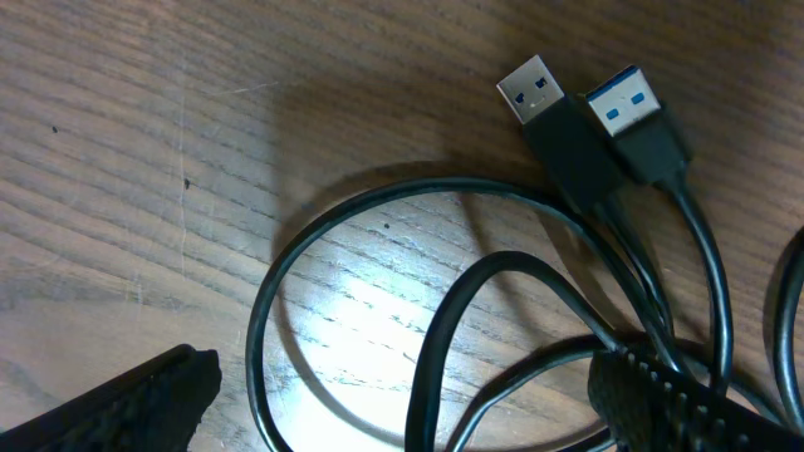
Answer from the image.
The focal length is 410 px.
Along the camera's viewing axis, the USB plug at (565, 142) is 4.0 inches out.
To line the gripper up with the USB plug at (565, 142), it needs to move 1.6 inches to the right.
Seen from the wrist camera, the USB plug at (565, 142) sits off the gripper axis vertically, at 1.8 inches up.
